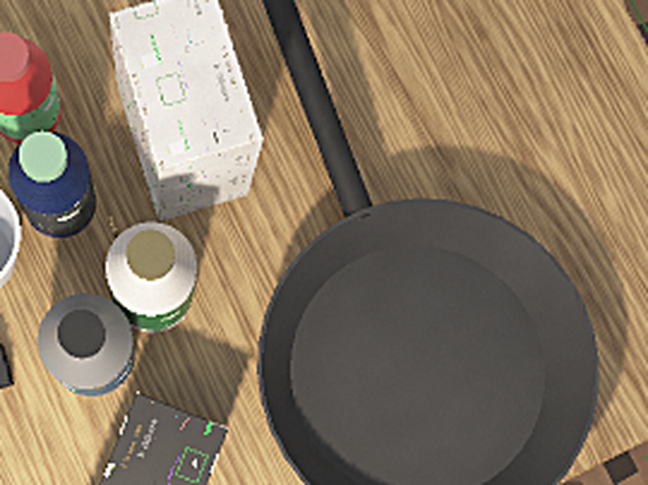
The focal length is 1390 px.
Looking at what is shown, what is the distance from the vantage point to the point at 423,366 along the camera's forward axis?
102.4 centimetres

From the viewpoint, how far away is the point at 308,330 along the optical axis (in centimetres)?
101.9

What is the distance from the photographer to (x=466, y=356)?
1028 mm

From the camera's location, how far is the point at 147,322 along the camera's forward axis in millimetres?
950

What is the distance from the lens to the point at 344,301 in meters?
1.02

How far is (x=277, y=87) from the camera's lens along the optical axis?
105.2cm

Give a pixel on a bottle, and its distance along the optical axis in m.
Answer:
(54, 183), 0.888 m

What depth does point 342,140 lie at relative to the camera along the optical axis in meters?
0.99
